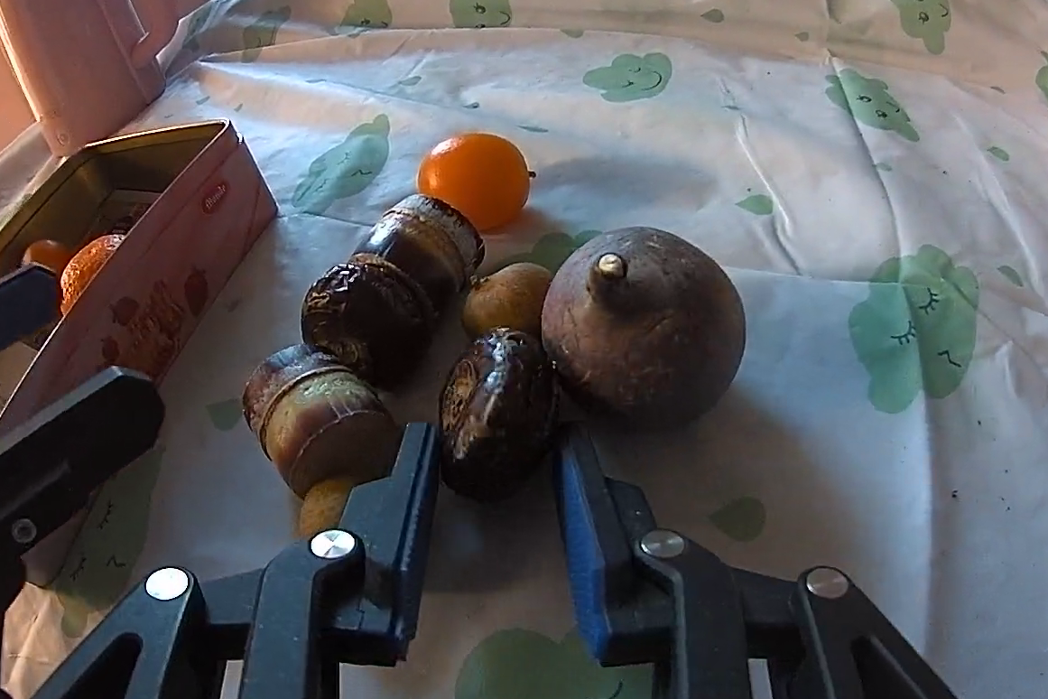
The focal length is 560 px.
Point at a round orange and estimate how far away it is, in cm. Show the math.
Position in the image: (481, 174)
Opposite edges: (435, 147), (524, 205)
Span in the image = sqrt((524 - 435)^2 + (205 - 147)^2) = 106 px
True span ≈ 3.7 cm
Distance = focal length * true span / span in the image = 560 * 3.7 / 106 = 19.5 cm
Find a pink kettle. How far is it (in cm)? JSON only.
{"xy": [85, 40], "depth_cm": 34.3}
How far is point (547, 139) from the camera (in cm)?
22.9
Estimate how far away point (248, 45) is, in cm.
39.0
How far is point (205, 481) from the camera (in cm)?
14.5
